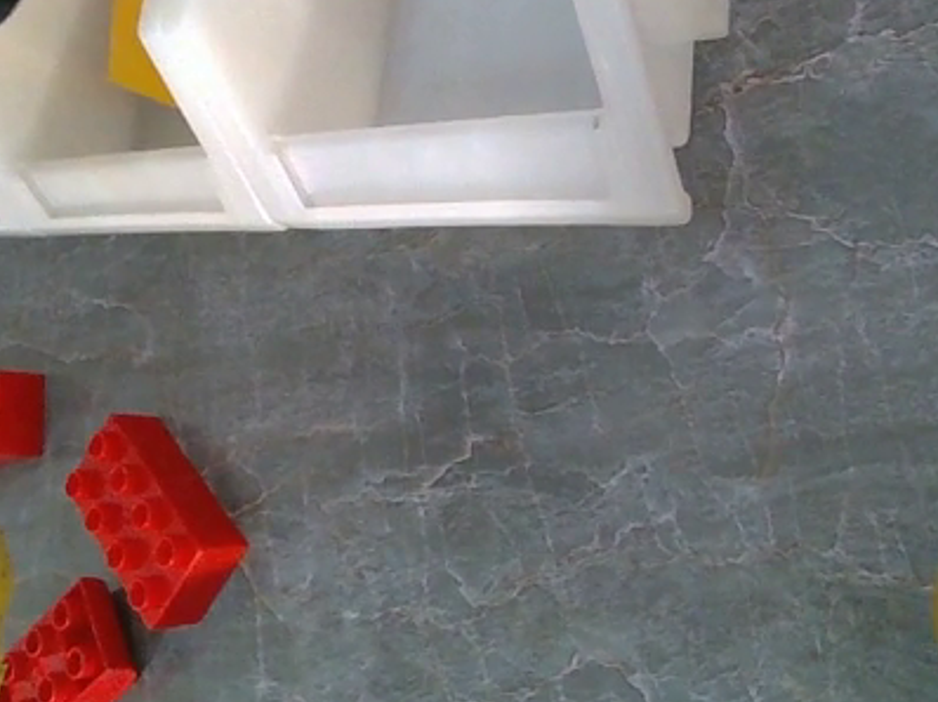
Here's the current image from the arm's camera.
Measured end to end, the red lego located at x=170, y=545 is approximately 6.5 cm.
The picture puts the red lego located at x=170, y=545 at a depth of 26.8 cm.
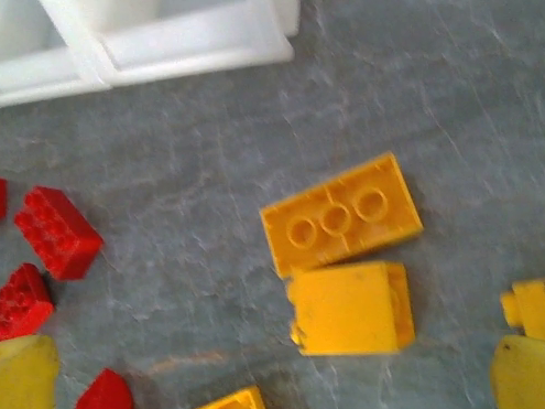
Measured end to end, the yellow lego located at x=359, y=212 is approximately 6.3 cm.
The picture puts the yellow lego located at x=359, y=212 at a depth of 17.4 cm.
